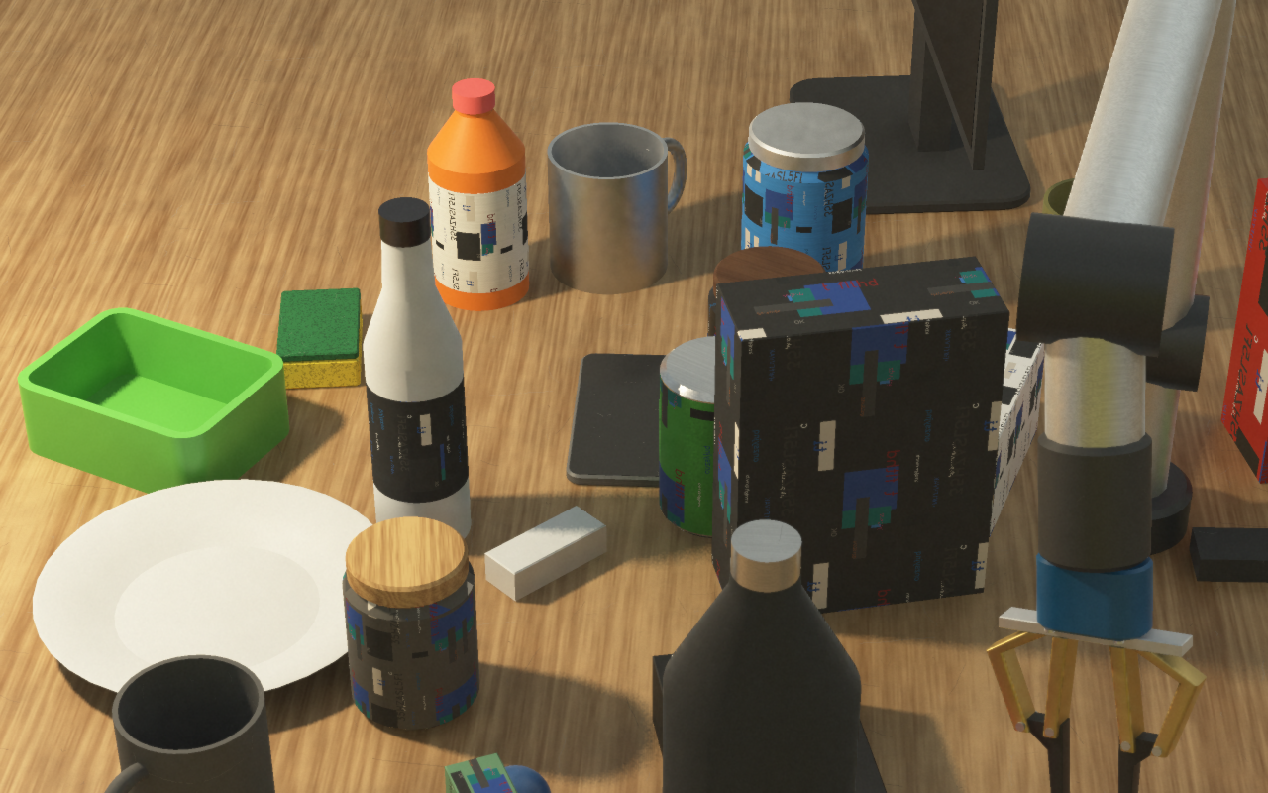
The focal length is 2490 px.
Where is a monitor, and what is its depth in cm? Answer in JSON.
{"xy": [924, 123], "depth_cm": 197.0}
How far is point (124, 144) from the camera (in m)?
2.021
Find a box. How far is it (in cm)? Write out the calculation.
Pixel: (863, 425)
Opposite edges: (857, 607), (863, 267)
Apparent size = sqrt((863 - 857)**2 + (607 - 267)**2) = 340 px
Physical size ~ 21.3 cm
Distance from the camera = focal length * physical size / apparent size = 2490 * 21.3 / 340 = 156.0 cm
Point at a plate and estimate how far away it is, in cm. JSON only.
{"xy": [202, 582], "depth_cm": 153.4}
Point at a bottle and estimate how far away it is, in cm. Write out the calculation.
Pixel: (478, 204)
Opposite edges: (472, 78), (483, 311)
Apparent size = sqrt((483 - 472)**2 + (311 - 78)**2) = 233 px
Physical size ~ 17.1 cm
Distance from the camera = focal length * physical size / apparent size = 2490 * 17.1 / 233 = 182.7 cm
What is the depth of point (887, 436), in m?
1.447
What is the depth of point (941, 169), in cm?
196.0
